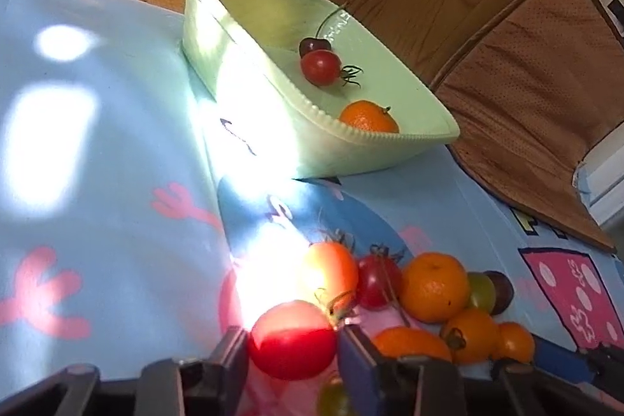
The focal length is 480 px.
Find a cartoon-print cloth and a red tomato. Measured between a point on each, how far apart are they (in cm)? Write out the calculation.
Cartoon-print cloth: at (34, 171), depth ≈ 16.8 cm
Red tomato: at (293, 341), depth ≈ 14.6 cm
Offset across the image ≈ 11.9 cm
Depth offset = 16.8 - 14.6 = 2.2 cm
Distance = √(offset across the image² + depth offset²) = √(11.9² + 2.2²) = 12.1 cm
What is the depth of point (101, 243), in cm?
16.8
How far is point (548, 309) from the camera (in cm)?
35.2
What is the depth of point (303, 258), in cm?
20.3
